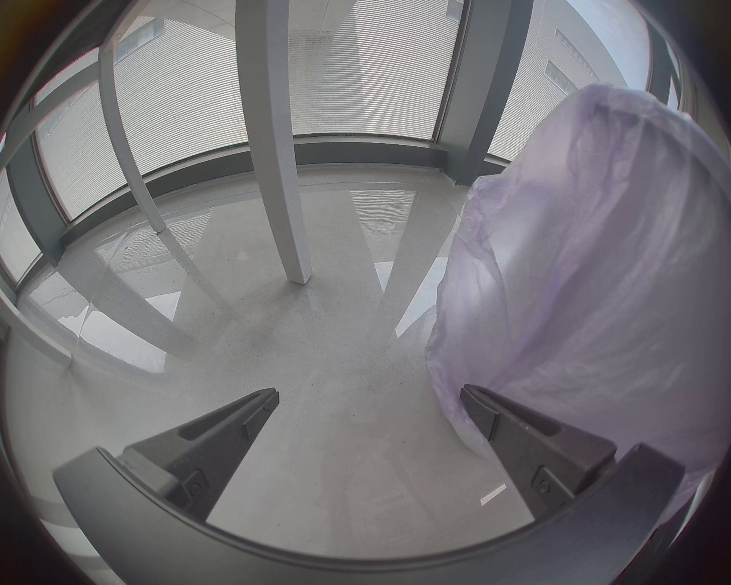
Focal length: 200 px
<question>For this photo, is the surface at (383,360) or the surface at (359,419) closer to the camera?</question>
<answer>The surface at (359,419)</answer>
<question>Find the distance between the surface at (190,294) and the camera. Report lengths in meters. A rough figure will do.</question>
<answer>0.22 metres</answer>
<question>Going by depth from the camera, is the surface at (478,139) the nearer one relative to the surface at (335,247)?</question>
<answer>No</answer>
<question>Please report the distance between the lens and the surface at (405,198). Report lengths in meters. A rough figure will do.</question>
<answer>0.39 metres</answer>
<question>From the viewpoint of this shot, is the surface at (310,144) under 0.2 metres away?</question>
<answer>No</answer>
